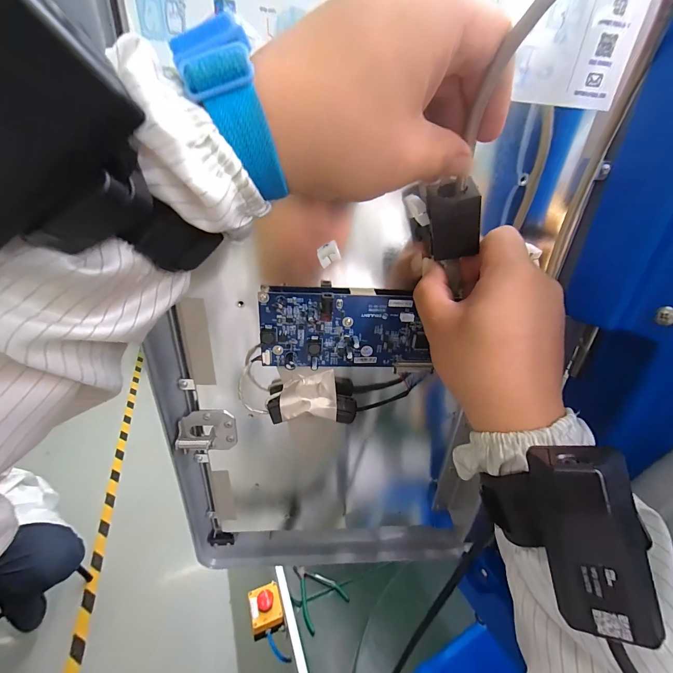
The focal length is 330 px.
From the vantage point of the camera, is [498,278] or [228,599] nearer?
[498,278]

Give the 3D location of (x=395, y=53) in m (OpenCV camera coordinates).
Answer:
(0.021, -0.100, 0.115)

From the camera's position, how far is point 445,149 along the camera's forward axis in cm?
16.0

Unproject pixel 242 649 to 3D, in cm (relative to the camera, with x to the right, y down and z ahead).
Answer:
(-31.4, 104.1, 108.3)

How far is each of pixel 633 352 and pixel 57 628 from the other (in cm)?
173.2

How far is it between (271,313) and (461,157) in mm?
166

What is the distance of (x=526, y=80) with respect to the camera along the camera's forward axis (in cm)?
20.3

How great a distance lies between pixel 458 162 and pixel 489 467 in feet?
0.547

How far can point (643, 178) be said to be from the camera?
181 mm

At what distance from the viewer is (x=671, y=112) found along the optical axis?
0.167 metres

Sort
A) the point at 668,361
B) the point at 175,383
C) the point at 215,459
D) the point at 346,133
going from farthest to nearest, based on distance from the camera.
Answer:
1. the point at 215,459
2. the point at 175,383
3. the point at 668,361
4. the point at 346,133

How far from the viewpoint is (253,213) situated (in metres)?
0.141

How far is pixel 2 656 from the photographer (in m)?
1.047

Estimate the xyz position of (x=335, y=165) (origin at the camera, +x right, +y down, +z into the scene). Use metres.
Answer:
(0.000, -0.068, 0.129)

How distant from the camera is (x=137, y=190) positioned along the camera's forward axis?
3.94 inches

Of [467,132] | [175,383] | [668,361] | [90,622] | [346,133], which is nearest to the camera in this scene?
[346,133]

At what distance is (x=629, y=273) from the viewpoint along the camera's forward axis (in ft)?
0.626

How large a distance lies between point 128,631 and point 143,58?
1646 mm

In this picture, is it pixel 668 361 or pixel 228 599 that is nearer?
pixel 668 361

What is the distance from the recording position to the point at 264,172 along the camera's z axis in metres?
0.126

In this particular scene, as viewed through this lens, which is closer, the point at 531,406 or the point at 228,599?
the point at 531,406

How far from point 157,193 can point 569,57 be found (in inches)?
9.95
